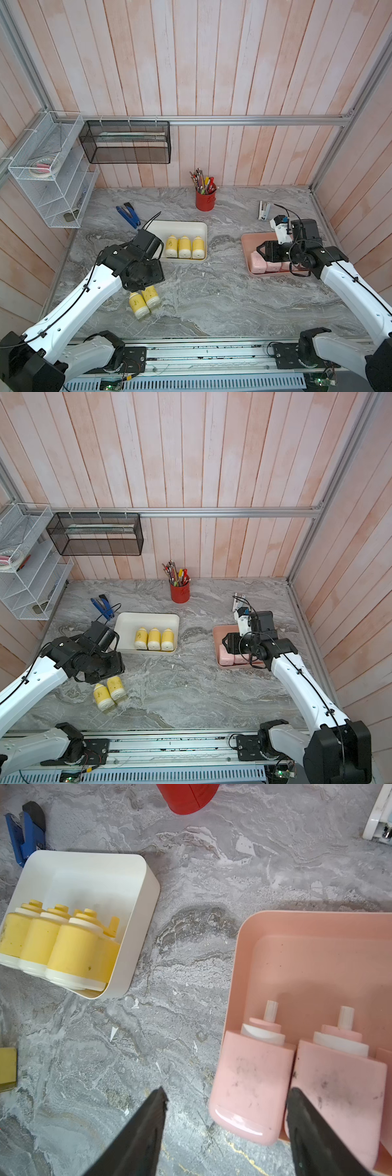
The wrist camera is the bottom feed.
Where along the depth axis is the outermost pink sharpener located at (249,1079), counting from the camera? Spell it out.
Answer: One hundred fifty-four millimetres
Looking at the picture, what's the actual width of the outermost pink sharpener located at (249,1079)? Spell it out.
Answer: Fifty-two millimetres
Report the longest visible dimension of the outermost pink sharpener located at (249,1079). Spell it out.
Answer: One hundred eight millimetres
